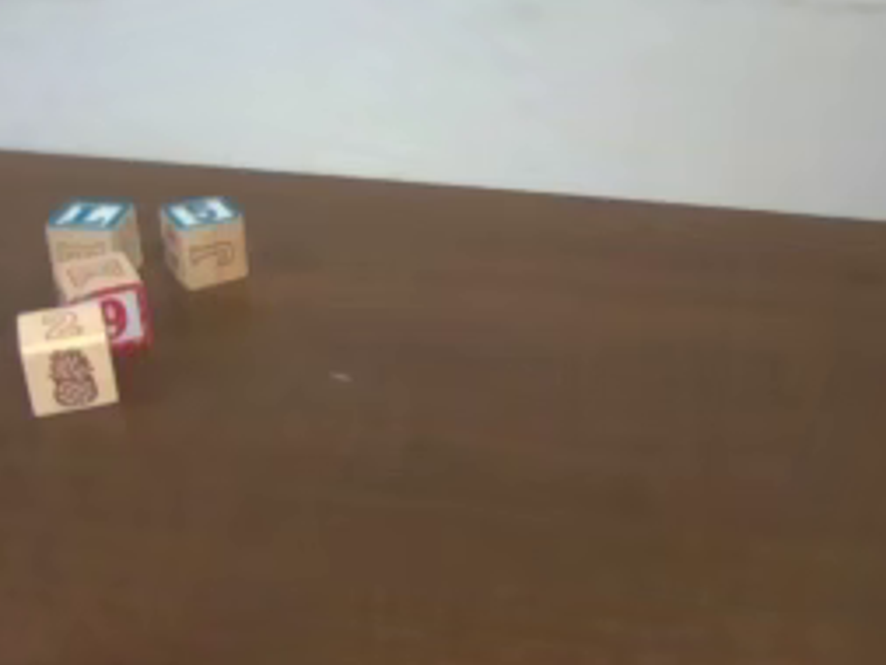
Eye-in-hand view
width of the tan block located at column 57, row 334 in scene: 3.1 cm
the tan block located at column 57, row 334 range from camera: 42.2 cm
